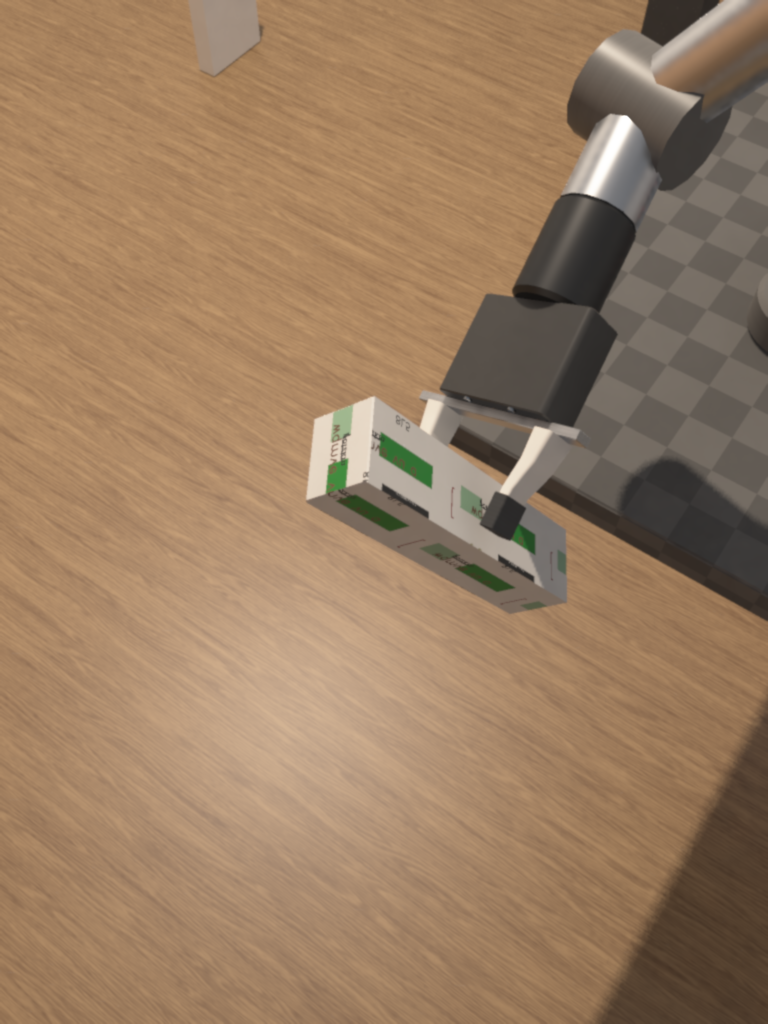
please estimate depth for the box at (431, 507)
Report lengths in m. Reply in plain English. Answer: 0.516 meters.
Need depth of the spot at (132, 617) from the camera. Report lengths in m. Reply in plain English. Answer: Estimated at 1.547 meters.
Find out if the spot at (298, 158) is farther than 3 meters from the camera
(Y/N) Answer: N
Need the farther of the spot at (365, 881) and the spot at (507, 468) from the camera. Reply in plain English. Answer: I think the spot at (365, 881).
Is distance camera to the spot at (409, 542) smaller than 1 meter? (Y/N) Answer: Y
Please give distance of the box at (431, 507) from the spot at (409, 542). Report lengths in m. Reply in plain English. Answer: About 0.032 meters.
